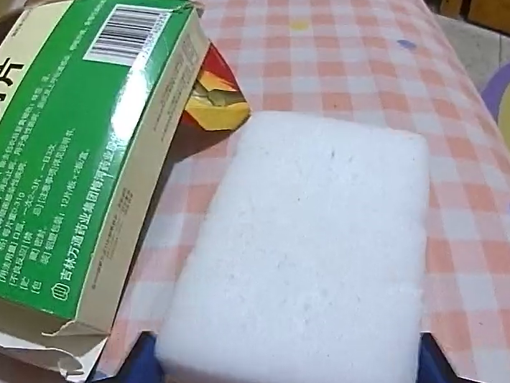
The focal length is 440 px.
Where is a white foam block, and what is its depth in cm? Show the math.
Location: (298, 298)
Endpoints: (196, 245), (422, 285)
Apparent span = √((422 − 196)² + (285 − 245)²) = 230 px
Real span ≈ 6.5 cm
Distance = focal length × real span / apparent span = 440 × 6.5 / 230 = 12.4 cm
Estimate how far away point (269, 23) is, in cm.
26.1
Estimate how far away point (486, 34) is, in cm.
109.0
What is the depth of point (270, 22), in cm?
26.2
